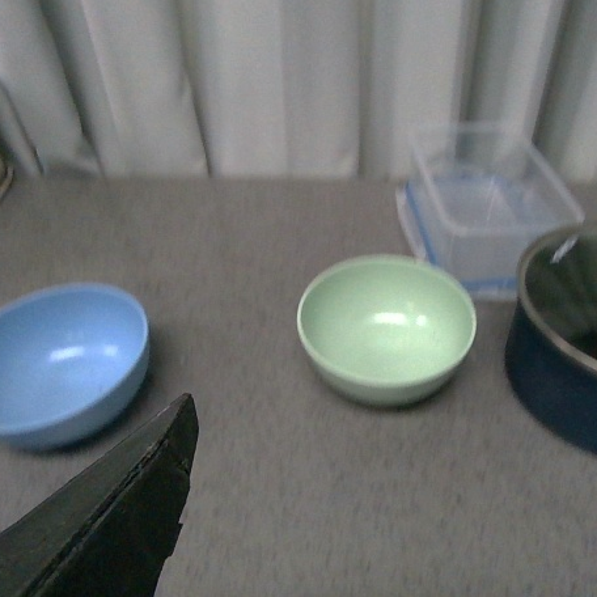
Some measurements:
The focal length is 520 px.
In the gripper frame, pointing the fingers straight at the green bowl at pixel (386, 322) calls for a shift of 0.016 m to the right and 0.176 m down.
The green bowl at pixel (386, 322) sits 0.342 m from the gripper's fingertips.
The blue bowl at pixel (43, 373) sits 0.388 m from the gripper's fingertips.
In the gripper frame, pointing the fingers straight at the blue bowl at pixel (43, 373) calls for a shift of 0.249 m to the left and 0.185 m down.
